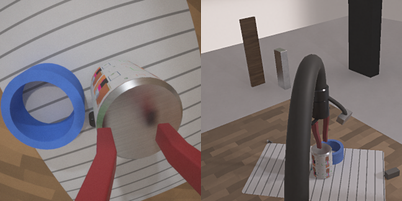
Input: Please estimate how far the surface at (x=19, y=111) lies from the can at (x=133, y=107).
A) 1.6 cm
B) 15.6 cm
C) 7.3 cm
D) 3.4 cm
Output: B
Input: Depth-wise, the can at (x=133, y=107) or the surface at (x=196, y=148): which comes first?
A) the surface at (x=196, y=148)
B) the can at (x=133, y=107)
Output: B
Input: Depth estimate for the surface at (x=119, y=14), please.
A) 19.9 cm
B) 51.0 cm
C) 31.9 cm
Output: A
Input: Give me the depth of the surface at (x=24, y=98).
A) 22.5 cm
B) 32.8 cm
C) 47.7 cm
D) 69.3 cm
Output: A
